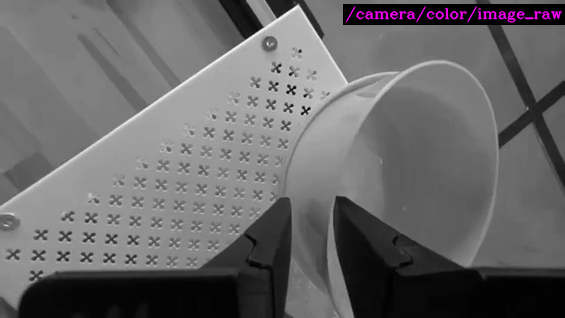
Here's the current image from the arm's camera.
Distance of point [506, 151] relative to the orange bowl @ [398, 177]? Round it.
1.69 m.
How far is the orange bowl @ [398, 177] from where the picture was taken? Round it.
0.18 m.
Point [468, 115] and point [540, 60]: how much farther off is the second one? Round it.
1.34 m.
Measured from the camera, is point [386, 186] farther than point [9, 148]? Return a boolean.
False
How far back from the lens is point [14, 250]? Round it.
0.15 m.
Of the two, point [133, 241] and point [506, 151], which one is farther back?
Point [506, 151].
